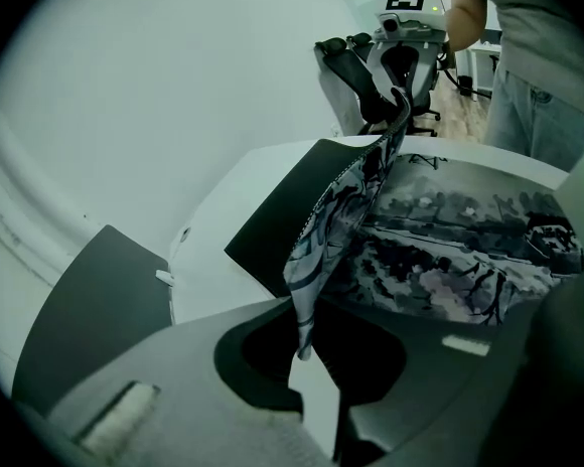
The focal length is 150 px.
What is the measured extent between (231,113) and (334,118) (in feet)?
3.035

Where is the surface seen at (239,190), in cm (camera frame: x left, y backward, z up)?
(17.0, -46.1, 13.5)

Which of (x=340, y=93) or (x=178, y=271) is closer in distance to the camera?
(x=178, y=271)

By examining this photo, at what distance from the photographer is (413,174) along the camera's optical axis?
167 mm

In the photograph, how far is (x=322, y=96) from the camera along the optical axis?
927 mm

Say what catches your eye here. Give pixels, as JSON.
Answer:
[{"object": "office chair", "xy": [365, 69]}]

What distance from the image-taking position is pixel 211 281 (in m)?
0.282

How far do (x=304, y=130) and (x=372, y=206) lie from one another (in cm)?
104.6

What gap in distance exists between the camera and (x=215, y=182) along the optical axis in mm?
716

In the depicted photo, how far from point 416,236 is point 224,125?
882 mm

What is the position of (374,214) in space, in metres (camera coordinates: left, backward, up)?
(-0.103, -0.174, 0.023)

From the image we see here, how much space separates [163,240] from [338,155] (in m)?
0.827

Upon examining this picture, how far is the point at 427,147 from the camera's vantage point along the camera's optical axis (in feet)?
0.568

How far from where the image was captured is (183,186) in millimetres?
620

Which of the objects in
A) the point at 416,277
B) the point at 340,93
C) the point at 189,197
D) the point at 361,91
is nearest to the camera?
the point at 416,277

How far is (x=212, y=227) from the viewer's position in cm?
41.0

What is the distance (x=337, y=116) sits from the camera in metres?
1.107

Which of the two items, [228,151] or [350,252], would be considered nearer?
[350,252]
